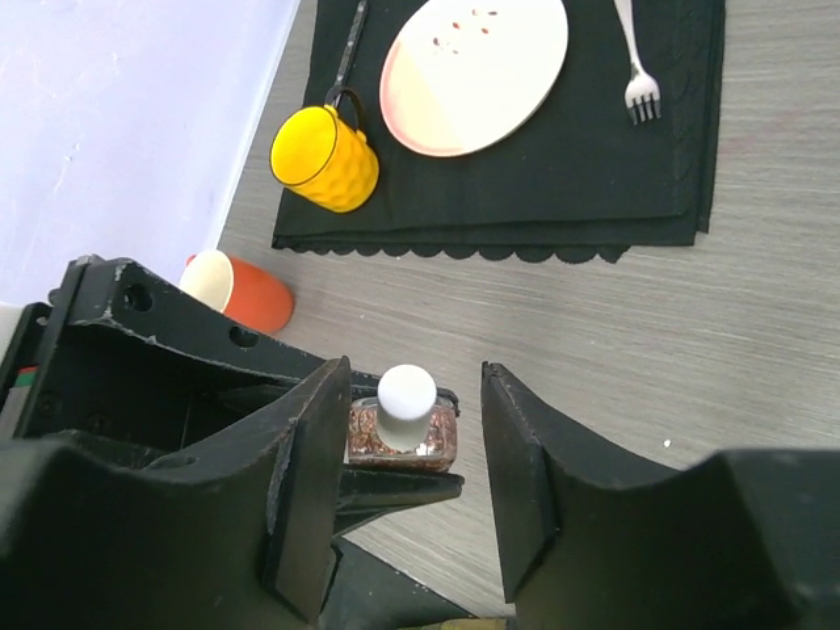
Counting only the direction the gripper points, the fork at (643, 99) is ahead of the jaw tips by 344 mm.
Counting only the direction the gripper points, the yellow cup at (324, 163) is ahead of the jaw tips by 348 mm.
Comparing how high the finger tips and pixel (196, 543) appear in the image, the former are higher.
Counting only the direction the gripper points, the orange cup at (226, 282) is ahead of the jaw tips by 289 mm.
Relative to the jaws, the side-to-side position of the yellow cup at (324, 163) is 93 mm to the left.
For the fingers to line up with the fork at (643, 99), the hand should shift 193 mm to the right.
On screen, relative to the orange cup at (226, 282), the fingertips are lower.
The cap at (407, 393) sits 17 mm from the gripper's fingertips.
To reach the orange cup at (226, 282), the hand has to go left.
